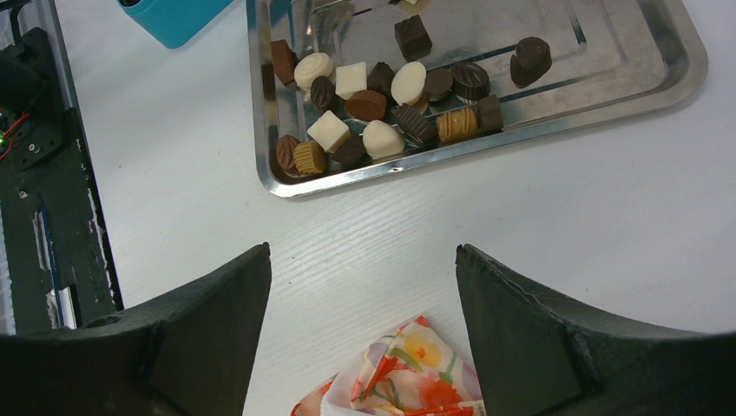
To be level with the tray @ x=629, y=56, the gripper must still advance 18.5 centimetres.
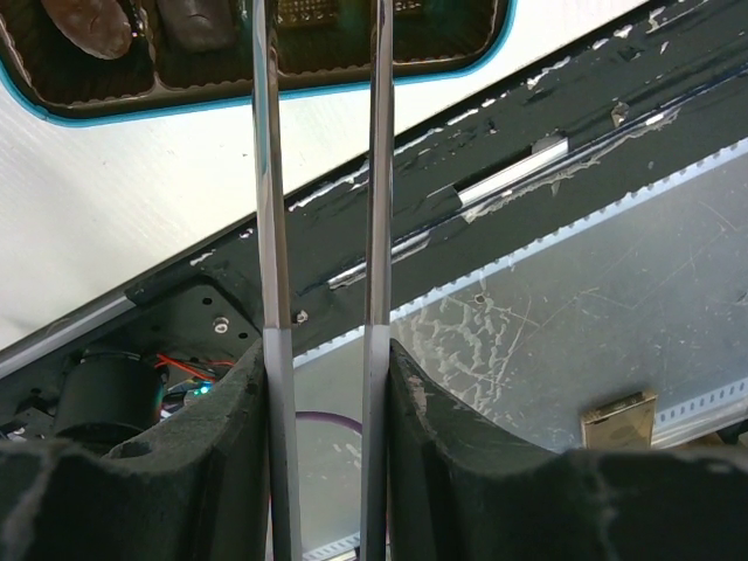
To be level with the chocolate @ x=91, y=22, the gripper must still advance 11.2 centimetres.
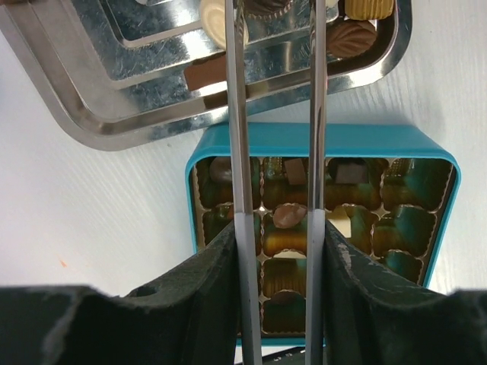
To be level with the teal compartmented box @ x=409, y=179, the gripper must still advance 8.5 centimetres.
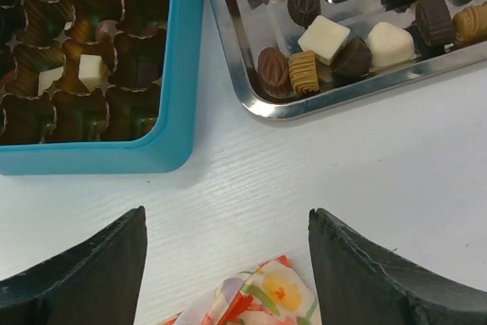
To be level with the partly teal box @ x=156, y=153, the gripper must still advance 9.9 centimetres.
